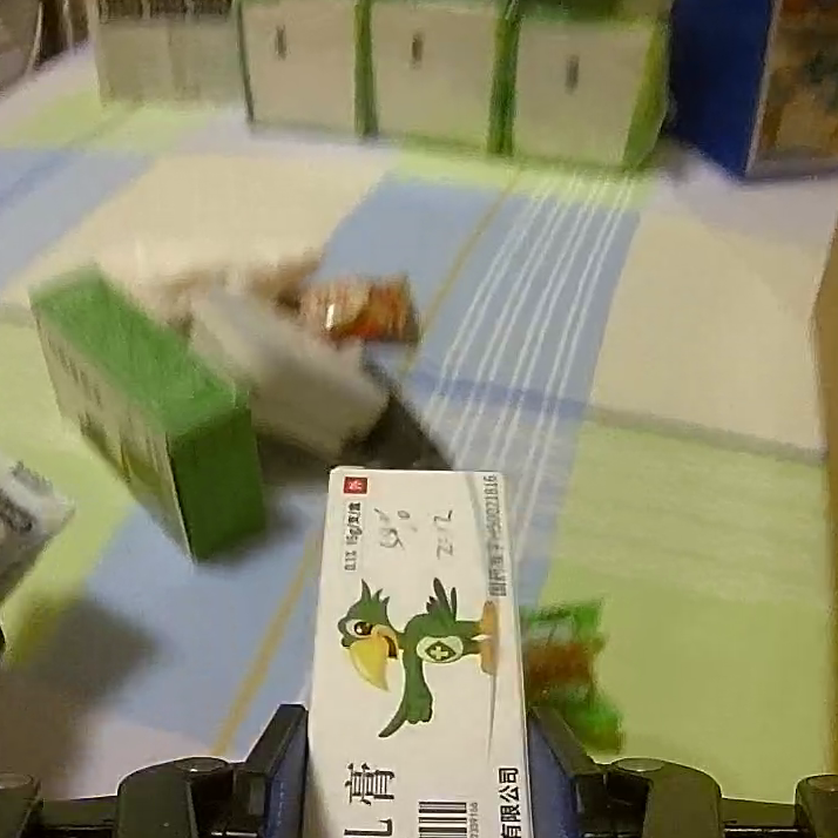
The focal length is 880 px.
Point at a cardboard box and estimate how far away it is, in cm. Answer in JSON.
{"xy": [414, 819], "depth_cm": 12.5}
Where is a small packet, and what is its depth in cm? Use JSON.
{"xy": [349, 305], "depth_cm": 35.5}
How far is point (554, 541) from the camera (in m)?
0.291
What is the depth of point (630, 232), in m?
0.434
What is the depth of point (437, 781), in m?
0.129
